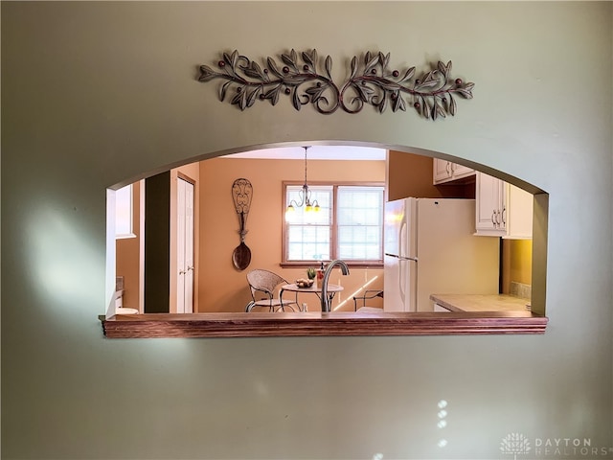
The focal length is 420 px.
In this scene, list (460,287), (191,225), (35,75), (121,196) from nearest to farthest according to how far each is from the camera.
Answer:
(35,75)
(121,196)
(460,287)
(191,225)

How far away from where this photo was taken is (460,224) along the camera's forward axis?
3.30m

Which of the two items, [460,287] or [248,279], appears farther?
[248,279]

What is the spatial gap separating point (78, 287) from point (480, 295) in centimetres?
273

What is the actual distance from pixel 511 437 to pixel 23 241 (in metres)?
2.08

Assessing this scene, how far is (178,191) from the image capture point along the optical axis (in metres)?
4.59

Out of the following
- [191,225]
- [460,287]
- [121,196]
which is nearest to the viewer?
[121,196]

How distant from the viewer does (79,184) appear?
161 centimetres

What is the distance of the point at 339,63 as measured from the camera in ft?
5.42

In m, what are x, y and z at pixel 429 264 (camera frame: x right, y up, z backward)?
(0.95, -0.27, -3.27)

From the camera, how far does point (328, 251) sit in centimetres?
610

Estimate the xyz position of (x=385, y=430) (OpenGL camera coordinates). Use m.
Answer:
(0.32, -0.80, -1.69)

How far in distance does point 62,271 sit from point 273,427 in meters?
1.02

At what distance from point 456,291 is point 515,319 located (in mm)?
1615

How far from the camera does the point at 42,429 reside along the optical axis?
1617 millimetres

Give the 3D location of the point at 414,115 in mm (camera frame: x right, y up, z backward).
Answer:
(426, 453, -1667)

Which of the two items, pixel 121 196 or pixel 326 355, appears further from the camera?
pixel 121 196

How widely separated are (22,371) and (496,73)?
86.3 inches

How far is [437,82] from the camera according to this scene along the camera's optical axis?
1.67m

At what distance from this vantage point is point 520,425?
5.65ft

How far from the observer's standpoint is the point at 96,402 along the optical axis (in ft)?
5.33

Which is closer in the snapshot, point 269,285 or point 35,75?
point 35,75

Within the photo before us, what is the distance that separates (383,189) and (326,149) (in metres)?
1.33
